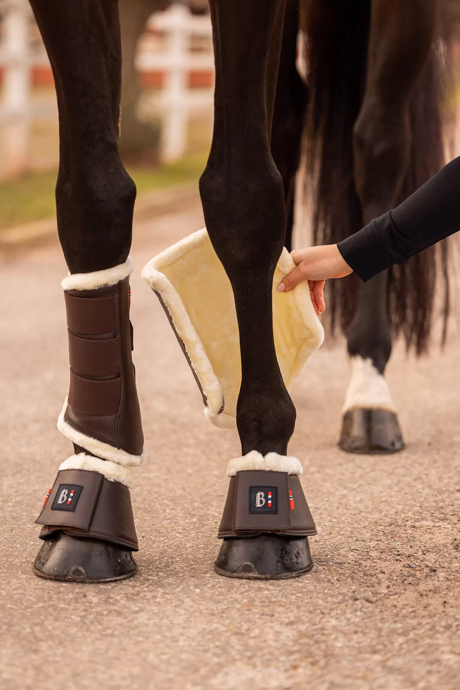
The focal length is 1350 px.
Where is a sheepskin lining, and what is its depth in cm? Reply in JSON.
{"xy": [219, 324], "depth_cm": 178.5}
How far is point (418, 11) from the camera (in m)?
2.14
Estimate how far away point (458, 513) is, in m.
1.85
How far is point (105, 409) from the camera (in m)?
1.65
